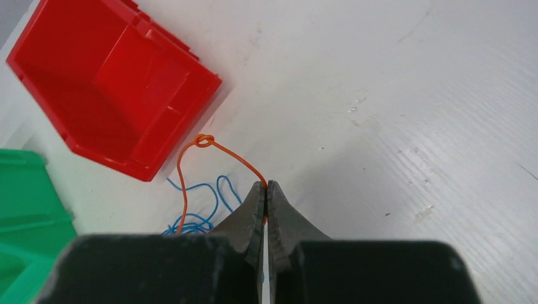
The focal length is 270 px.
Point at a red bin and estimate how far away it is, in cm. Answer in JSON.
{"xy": [117, 80], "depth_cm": 32.0}
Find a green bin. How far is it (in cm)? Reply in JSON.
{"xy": [38, 232], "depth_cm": 28.5}
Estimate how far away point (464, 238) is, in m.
0.187
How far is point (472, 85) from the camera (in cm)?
19.3
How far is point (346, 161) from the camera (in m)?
0.220
